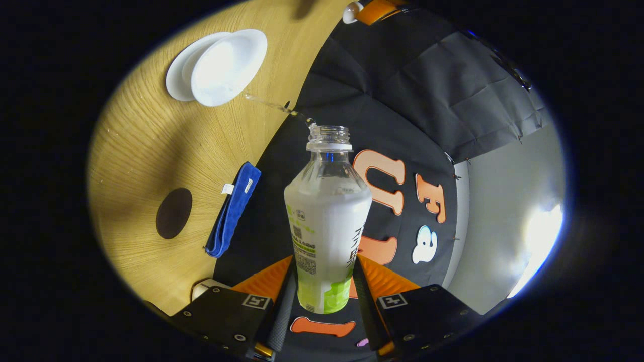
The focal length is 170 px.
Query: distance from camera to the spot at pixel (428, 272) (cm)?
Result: 62.0
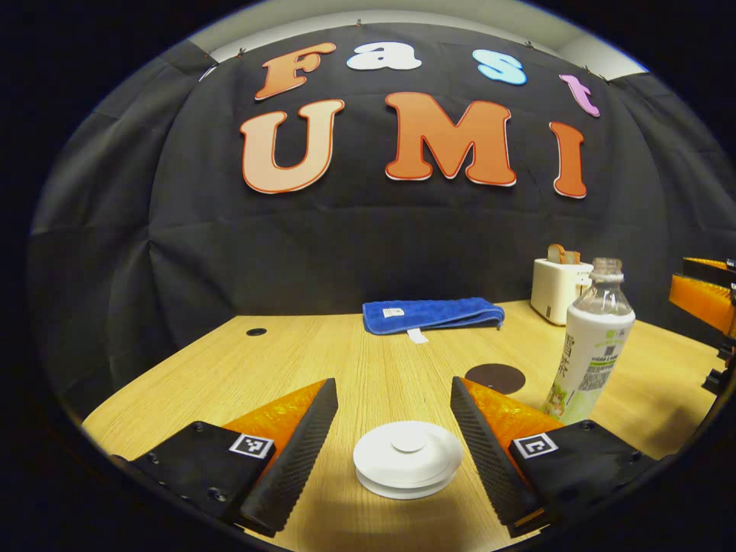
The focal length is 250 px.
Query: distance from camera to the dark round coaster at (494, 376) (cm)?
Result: 29.8
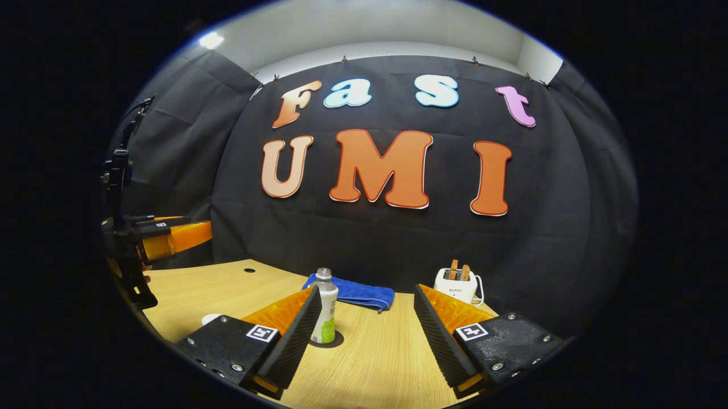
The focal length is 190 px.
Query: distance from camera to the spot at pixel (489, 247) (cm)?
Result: 48.7
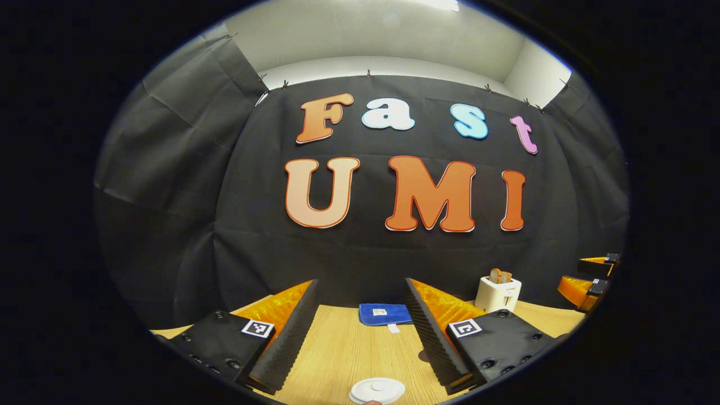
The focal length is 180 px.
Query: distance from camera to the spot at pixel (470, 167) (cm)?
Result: 61.0
